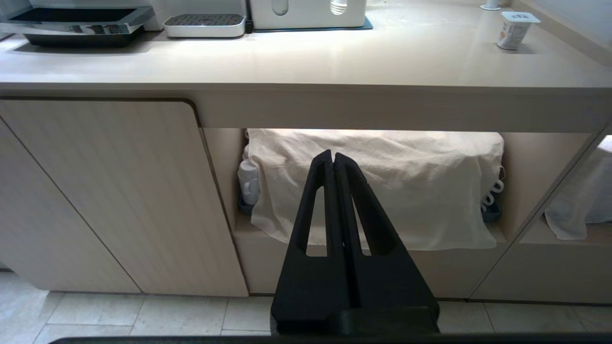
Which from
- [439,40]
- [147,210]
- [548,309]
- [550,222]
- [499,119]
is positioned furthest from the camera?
[548,309]

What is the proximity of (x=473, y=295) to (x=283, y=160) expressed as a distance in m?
0.860

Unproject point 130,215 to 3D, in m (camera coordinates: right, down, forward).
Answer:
(-0.476, 0.108, 0.843)

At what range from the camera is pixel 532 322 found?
1.123 meters

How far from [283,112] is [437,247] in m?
0.609

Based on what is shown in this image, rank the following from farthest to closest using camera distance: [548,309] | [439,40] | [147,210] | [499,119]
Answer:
[548,309] → [147,210] → [439,40] → [499,119]

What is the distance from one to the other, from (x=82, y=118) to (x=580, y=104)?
3.134 ft

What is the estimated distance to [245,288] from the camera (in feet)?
3.669

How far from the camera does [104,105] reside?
599 millimetres

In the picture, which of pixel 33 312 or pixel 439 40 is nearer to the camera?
pixel 439 40

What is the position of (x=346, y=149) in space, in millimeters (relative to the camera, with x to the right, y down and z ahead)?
(116, -77, 892)

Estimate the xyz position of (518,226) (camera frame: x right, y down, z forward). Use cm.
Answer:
(58.7, 14.0, 85.4)

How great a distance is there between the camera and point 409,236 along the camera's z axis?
0.900 m

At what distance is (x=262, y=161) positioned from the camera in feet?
2.886

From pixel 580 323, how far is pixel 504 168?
0.735m

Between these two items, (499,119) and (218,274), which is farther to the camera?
(218,274)

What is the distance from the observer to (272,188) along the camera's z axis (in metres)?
0.898

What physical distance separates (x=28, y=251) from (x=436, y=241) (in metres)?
1.280

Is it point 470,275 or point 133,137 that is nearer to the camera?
point 133,137

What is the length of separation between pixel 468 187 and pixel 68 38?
1039 mm

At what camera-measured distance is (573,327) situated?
3.624 feet

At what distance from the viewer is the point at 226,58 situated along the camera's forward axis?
647 millimetres

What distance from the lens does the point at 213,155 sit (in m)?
0.717
